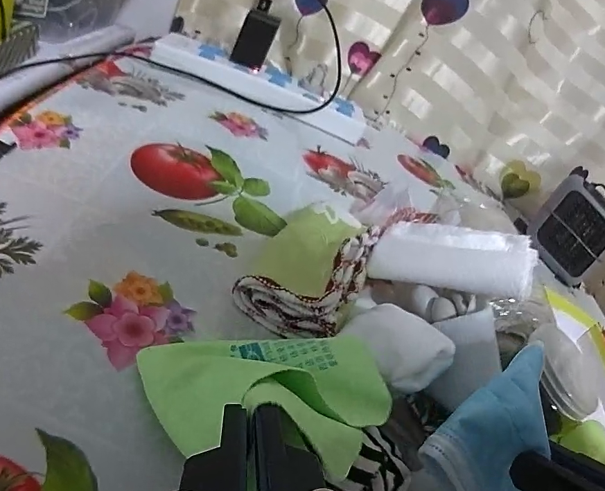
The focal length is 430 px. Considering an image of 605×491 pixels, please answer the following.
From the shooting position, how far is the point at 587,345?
406 mm

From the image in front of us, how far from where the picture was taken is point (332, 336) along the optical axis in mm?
202

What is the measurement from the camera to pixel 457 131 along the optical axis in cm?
61.1

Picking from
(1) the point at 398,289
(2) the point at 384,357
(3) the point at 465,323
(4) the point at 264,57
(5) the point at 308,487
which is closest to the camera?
(5) the point at 308,487

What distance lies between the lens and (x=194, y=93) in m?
0.411

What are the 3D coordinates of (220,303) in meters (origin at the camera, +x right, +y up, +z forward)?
(-0.042, -0.030, 0.216)

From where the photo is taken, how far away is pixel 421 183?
0.513 meters

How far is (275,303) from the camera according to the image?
0.680 feet

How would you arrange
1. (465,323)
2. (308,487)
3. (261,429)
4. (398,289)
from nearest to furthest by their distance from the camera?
(308,487), (261,429), (465,323), (398,289)

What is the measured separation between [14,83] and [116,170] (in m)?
0.167

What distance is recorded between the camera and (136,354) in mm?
165

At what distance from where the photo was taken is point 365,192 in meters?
0.399

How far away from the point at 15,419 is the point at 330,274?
16.1 cm

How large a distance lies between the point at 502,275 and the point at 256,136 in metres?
0.252

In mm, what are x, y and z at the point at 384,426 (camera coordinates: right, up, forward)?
(45, -91, 204)

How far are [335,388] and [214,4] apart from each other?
21.95 inches

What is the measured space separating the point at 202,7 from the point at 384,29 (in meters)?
0.252

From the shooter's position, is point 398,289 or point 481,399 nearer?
point 481,399

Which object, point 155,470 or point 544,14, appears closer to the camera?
point 155,470

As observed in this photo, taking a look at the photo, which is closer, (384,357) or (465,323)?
(384,357)

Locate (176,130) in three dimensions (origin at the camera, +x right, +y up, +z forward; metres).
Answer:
(-0.100, 0.096, 0.330)

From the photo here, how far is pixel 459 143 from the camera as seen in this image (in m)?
0.625

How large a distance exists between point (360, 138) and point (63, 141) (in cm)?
36.4
